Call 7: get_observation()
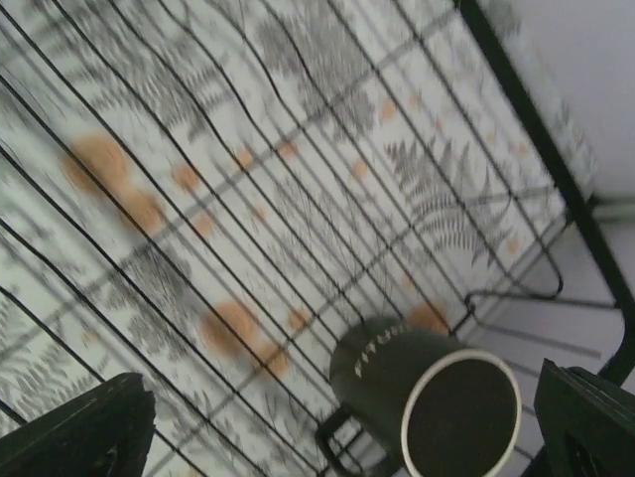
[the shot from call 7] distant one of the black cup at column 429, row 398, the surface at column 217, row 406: The surface at column 217, row 406.
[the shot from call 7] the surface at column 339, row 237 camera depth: 13.9 inches.
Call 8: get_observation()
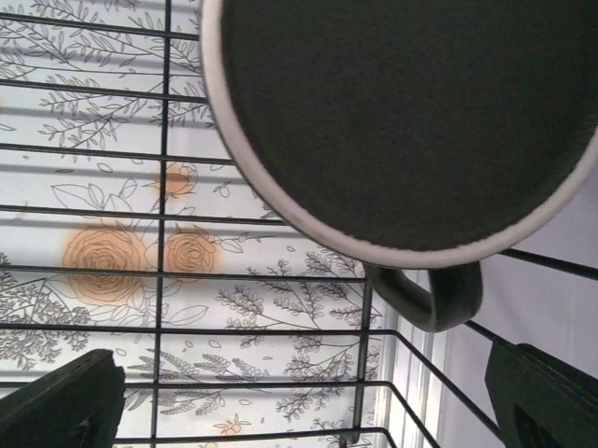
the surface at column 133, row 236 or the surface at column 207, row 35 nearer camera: The surface at column 207, row 35.
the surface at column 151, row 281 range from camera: 8.1 inches.
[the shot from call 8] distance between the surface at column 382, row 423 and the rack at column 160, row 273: 5.9 inches.
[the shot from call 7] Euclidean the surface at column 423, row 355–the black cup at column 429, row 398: 1.1 inches.
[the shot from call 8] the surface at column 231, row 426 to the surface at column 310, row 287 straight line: 3.5 inches.
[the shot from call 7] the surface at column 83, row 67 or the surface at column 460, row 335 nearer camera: The surface at column 83, row 67.
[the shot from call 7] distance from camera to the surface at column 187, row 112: 12.3 inches.
